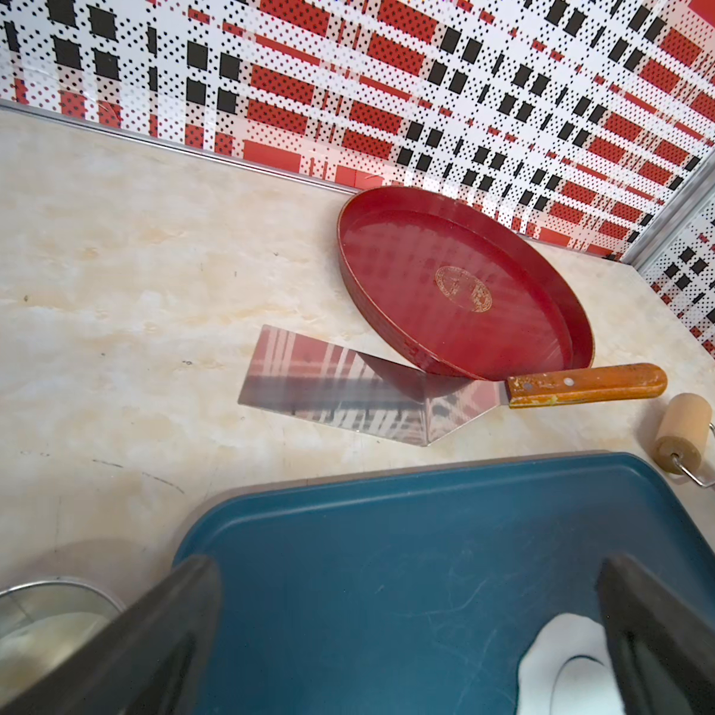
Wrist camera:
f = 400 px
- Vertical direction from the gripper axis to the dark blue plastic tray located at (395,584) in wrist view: down
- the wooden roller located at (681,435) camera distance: 14.6 inches
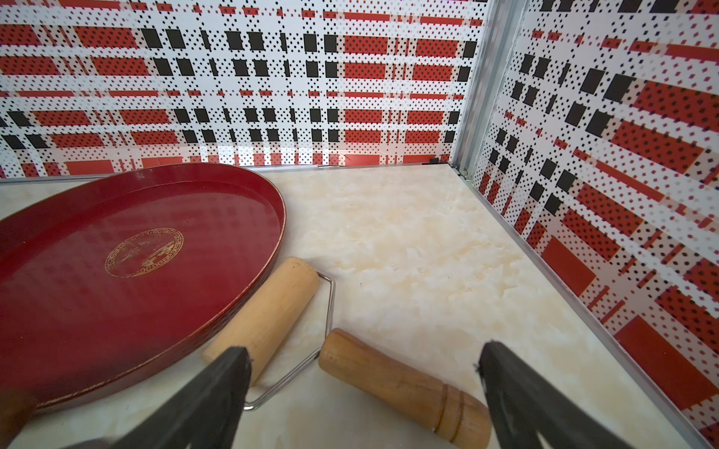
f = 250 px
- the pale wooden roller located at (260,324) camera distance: 7.3 inches
